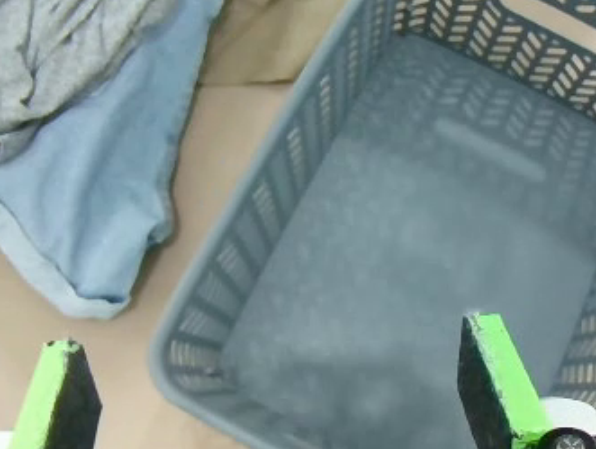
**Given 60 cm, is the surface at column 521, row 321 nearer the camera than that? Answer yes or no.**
Yes

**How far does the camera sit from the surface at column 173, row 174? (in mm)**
Roughly 443 mm

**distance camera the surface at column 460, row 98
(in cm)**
Roughly 43.1 cm

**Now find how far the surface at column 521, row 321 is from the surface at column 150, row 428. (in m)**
Roughly 0.250 m

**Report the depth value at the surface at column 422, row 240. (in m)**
Roughly 0.415 m

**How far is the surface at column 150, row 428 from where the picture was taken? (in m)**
Roughly 0.416 m

